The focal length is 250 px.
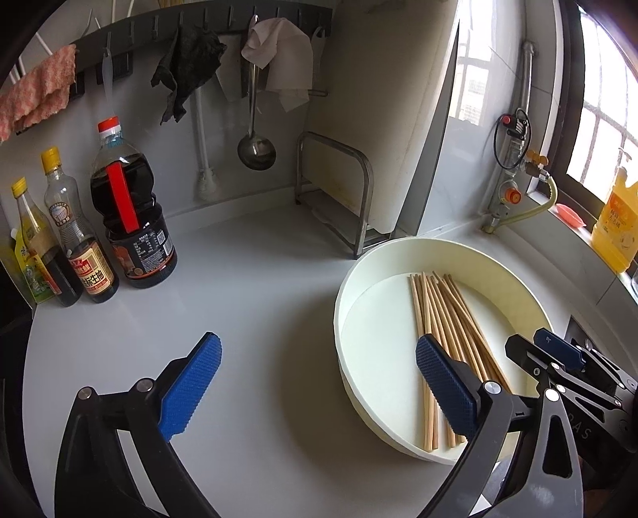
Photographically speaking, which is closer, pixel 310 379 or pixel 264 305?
pixel 310 379

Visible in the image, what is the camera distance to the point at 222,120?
1.155 feet

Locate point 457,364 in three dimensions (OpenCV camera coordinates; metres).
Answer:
(0.055, 0.039, 0.081)

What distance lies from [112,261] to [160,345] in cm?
23.4

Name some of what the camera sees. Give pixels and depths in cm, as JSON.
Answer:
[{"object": "gas valve", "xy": [510, 195], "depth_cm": 38.4}, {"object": "metal rack", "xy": [339, 191], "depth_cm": 39.3}, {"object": "ladle", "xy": [255, 151], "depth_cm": 36.4}, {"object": "basin", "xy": [339, 303], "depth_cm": 22.1}, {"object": "chopsticks", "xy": [438, 318], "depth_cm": 27.7}]

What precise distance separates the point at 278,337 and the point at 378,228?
7.97 inches

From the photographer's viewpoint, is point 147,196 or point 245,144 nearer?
point 147,196

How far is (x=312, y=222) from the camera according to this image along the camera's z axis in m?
0.477

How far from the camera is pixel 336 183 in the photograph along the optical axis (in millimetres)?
391

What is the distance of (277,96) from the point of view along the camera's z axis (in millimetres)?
365

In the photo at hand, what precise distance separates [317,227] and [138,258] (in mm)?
322

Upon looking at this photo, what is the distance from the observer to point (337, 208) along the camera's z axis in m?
0.477

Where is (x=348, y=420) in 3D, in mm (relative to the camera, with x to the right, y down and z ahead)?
(30, 158, 213)

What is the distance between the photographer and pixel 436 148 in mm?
293

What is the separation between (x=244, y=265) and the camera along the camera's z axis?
14.83 inches

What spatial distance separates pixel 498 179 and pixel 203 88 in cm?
64.0

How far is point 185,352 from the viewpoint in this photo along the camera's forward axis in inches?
10.02

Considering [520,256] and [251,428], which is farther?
[520,256]
